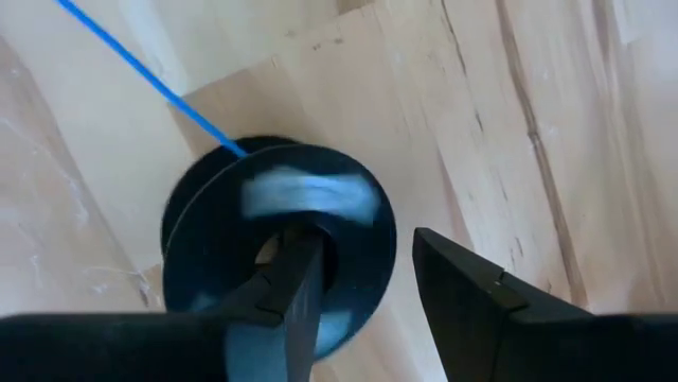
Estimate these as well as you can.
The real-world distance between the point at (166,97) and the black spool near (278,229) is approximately 2.3 inches.
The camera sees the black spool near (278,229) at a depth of 3.9 inches.
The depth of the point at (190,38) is 4.3 inches.
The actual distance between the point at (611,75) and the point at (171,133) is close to 6.4 inches.
